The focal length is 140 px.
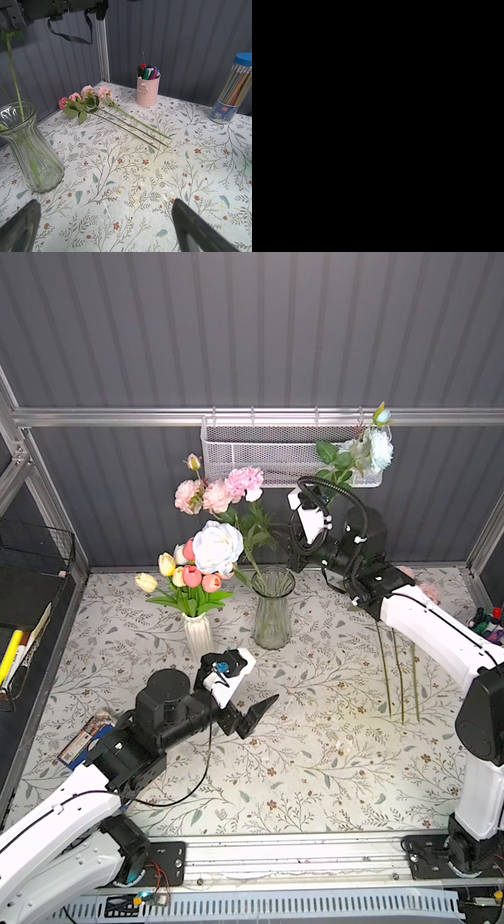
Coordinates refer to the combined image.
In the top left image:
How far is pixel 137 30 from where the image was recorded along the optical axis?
0.67 meters

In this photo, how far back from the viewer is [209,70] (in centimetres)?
63.1

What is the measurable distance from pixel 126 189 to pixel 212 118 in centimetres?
40.5

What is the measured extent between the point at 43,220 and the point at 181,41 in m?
0.74

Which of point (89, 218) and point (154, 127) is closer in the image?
point (89, 218)

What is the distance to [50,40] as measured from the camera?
52.8 cm

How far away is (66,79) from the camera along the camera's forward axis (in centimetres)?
65.2

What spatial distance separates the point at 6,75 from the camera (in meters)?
0.43

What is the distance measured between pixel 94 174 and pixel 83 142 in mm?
132

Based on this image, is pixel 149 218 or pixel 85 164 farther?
pixel 85 164

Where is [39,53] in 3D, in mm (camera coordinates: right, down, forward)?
(-338, -264, 504)

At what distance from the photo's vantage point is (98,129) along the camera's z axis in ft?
1.75

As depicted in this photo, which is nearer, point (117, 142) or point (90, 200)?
point (90, 200)

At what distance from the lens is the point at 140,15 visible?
0.63 m

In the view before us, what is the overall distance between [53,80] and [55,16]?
476 millimetres

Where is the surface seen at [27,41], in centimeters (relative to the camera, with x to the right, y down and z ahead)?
(-35.2, -28.4, 45.7)

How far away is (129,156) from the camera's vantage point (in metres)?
0.45

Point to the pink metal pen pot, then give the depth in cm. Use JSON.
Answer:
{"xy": [147, 91], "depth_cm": 59.7}
